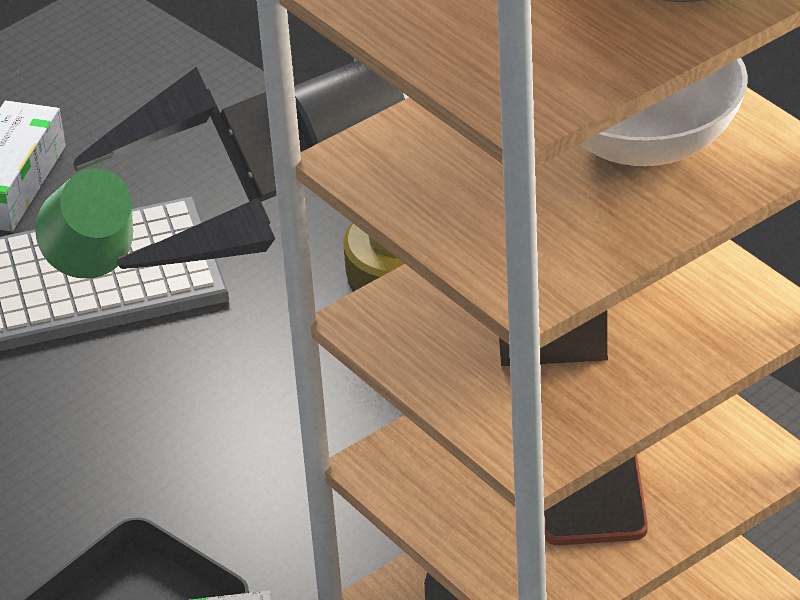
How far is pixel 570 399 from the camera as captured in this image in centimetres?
174.8

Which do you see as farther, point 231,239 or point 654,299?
point 231,239

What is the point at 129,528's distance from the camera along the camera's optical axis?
2.036 m

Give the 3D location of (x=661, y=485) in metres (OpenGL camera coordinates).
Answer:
(0.175, -0.124, -1.872)

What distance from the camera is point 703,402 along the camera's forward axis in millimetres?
1741

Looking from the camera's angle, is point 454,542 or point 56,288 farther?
point 56,288

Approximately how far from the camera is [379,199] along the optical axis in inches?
66.93

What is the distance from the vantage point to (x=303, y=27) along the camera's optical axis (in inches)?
155.36

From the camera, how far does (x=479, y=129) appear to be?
153.1 centimetres

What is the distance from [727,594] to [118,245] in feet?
1.617

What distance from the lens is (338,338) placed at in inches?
71.01

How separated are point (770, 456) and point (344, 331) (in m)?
0.308

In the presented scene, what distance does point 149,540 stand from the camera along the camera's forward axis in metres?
2.042

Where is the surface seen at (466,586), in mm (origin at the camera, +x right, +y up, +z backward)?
(43, -185, -1811)

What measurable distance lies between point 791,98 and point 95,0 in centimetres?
141.6

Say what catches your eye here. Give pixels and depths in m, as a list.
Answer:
- cup (86, 224): 1.925 m

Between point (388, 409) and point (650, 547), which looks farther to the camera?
point (388, 409)

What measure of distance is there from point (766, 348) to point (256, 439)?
501 millimetres
